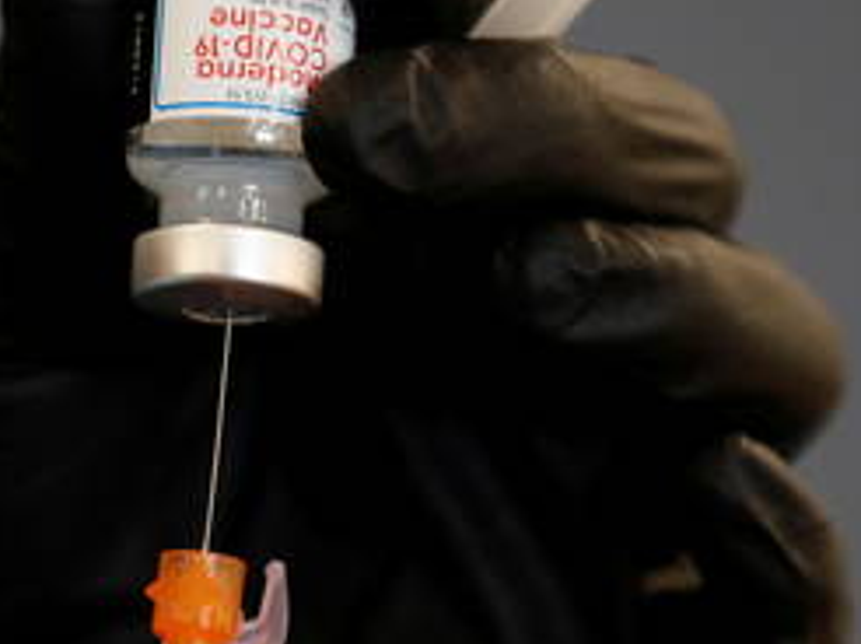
(1) How distant is the glass vaccine vial at <232, 78> from the vial aluminum cap at <225, 274>? (Unit: inches) Use a full sentence.
Solution: The actual distance between the vial aluminum cap at <225, 274> and the glass vaccine vial at <232, 78> is close to 0.8 inches.
(2) How long is the vial aluminum cap, as best you can tell? (Unit: inches) Use a full sentence.
Solution: The longest side of the vial aluminum cap is approximately 0.8 inches.
